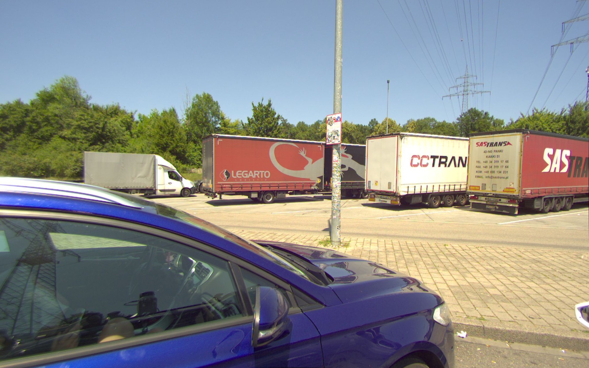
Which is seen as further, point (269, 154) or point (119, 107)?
point (119, 107)

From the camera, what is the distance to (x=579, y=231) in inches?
392

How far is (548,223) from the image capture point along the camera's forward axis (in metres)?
12.0

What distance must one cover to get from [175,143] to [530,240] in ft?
119

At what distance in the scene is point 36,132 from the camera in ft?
127

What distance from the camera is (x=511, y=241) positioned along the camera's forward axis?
25.5 feet

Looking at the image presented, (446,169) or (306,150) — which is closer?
(446,169)

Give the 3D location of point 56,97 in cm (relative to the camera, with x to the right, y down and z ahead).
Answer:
(-3114, -1108, 3916)

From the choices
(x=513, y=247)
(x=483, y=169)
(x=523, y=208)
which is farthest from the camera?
(x=523, y=208)

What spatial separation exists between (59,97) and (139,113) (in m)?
9.33

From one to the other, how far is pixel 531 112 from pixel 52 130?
6426cm

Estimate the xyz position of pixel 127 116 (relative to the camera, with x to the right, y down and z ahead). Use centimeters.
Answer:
(-2499, -981, 4451)

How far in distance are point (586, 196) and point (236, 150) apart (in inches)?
854

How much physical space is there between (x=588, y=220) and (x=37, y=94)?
5947cm

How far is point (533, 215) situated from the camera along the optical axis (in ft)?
46.0

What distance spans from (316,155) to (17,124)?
134 ft

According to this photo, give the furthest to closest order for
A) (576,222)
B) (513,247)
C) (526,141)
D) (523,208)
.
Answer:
1. (523,208)
2. (526,141)
3. (576,222)
4. (513,247)

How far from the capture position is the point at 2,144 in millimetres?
36821

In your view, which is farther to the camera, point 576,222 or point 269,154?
point 269,154

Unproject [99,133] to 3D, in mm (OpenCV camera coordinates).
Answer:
(-23958, -6126, 36650)

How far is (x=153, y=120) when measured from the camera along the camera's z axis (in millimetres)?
41913

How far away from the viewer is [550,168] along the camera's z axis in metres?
15.9

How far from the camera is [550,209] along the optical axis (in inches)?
644
